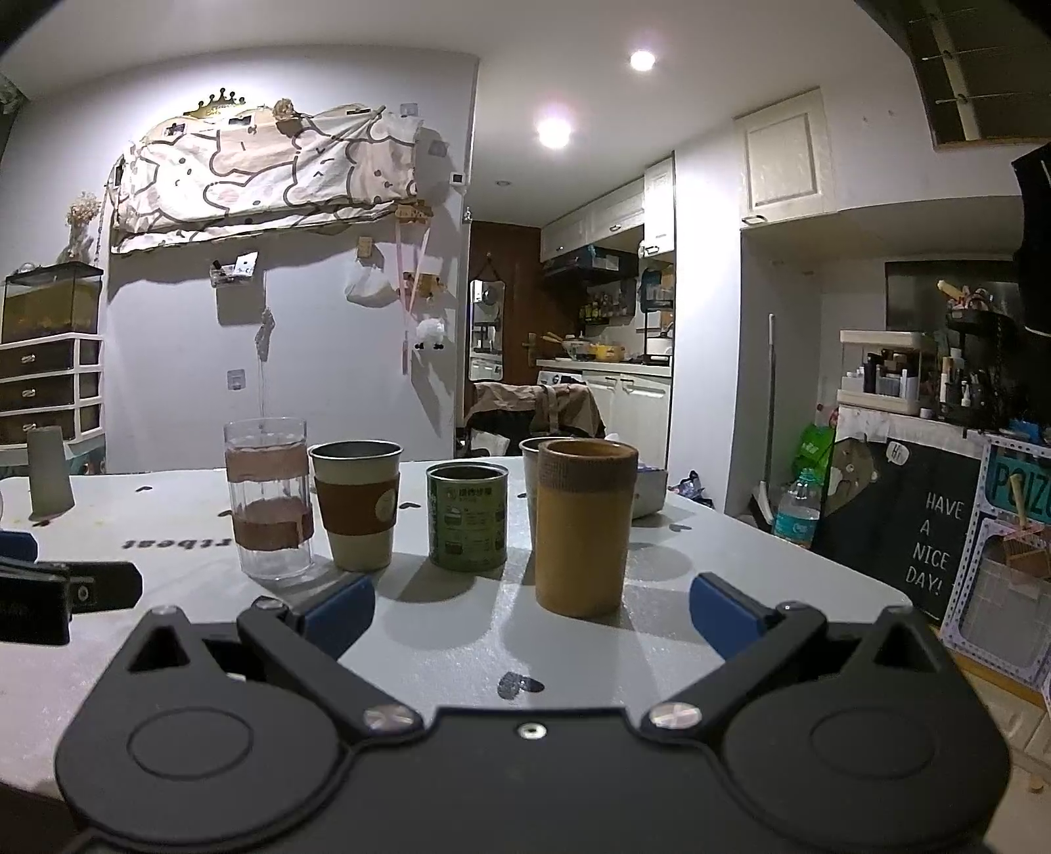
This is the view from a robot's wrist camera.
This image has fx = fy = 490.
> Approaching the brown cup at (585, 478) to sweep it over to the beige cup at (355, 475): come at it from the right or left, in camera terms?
Right
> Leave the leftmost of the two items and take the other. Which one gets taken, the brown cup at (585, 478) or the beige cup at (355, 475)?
The brown cup
